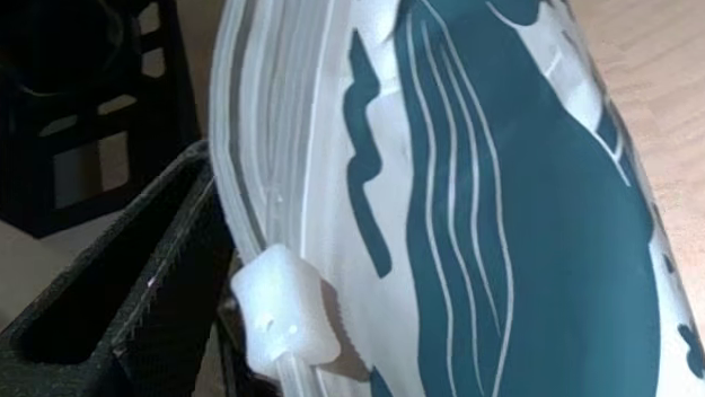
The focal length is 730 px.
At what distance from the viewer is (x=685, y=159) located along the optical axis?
28.7 cm

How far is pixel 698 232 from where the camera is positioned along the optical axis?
26.9cm

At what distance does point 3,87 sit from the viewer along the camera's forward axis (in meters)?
0.62

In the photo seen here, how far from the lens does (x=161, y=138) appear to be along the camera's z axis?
536 millimetres

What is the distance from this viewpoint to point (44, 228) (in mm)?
539

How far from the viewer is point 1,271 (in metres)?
0.30

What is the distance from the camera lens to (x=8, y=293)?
301 mm

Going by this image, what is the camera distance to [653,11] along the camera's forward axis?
13.00 inches

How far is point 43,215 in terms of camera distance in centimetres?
54.6
